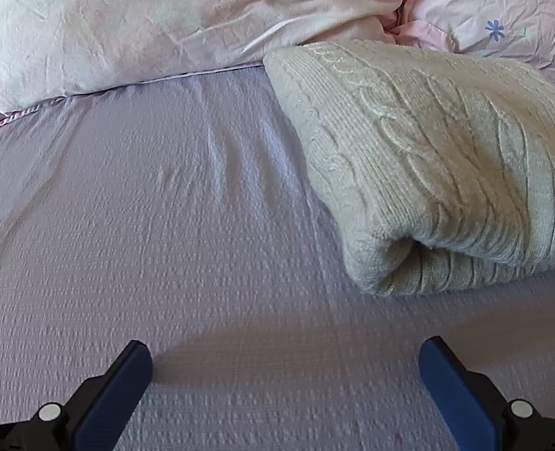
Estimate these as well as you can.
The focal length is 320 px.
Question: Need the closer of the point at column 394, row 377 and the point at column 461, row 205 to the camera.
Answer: the point at column 461, row 205

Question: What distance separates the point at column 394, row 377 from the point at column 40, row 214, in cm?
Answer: 21.8 centimetres

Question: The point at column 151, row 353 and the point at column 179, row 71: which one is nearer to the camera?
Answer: the point at column 151, row 353

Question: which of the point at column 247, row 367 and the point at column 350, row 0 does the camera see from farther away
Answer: the point at column 350, row 0

